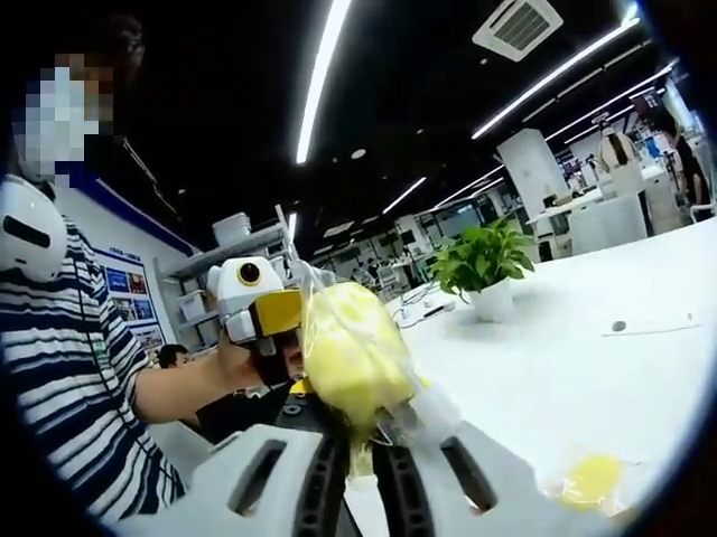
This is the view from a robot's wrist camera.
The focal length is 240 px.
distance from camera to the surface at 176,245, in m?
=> 2.83 metres
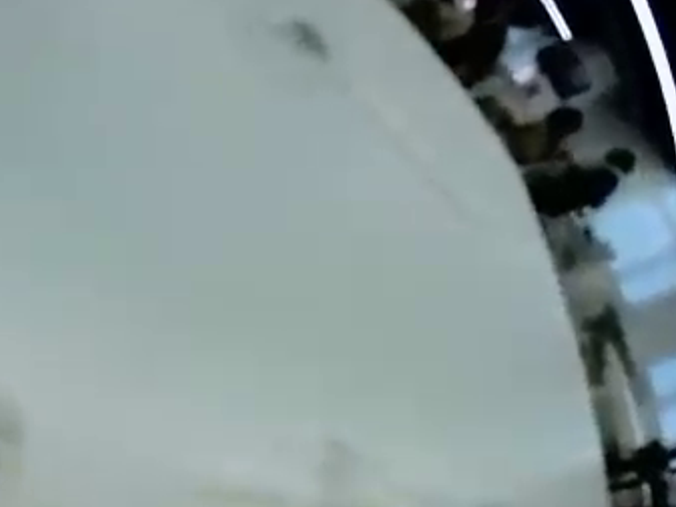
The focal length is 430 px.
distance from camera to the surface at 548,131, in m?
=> 2.35 metres
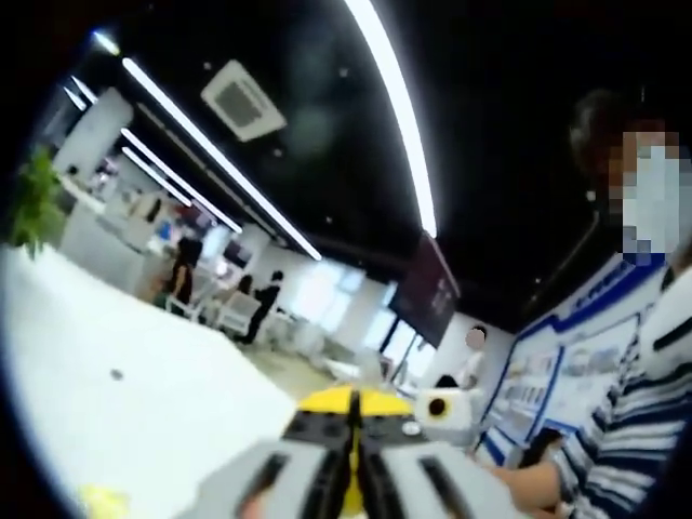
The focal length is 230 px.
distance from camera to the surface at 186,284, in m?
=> 1.69 metres
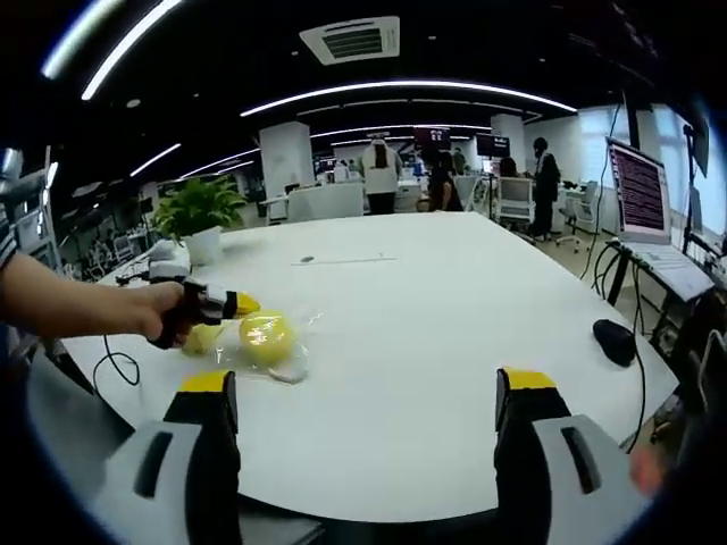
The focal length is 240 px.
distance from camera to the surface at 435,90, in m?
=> 3.69 metres
